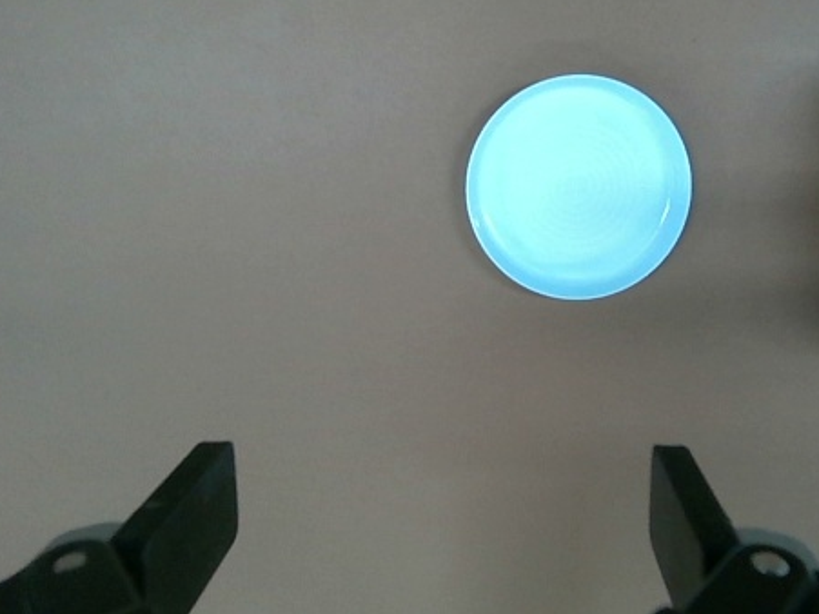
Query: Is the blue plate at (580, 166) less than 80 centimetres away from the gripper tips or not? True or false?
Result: true
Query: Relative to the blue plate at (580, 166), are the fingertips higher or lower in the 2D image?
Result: lower
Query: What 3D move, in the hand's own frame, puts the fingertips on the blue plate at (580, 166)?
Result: 8.8 centimetres to the right; 6.8 centimetres up; 43.5 centimetres forward
